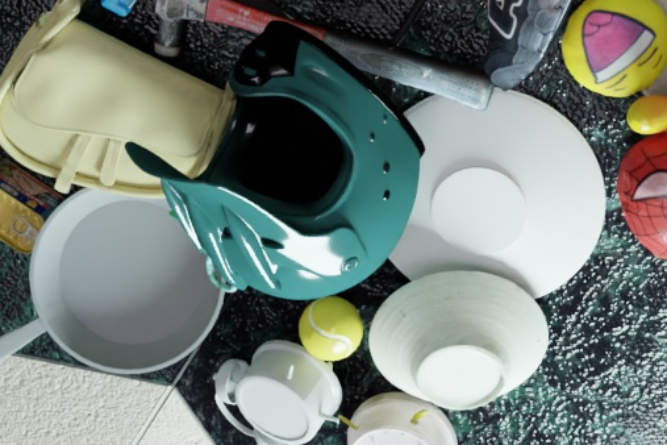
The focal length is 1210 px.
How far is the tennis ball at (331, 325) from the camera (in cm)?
122.9
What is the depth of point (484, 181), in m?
1.136
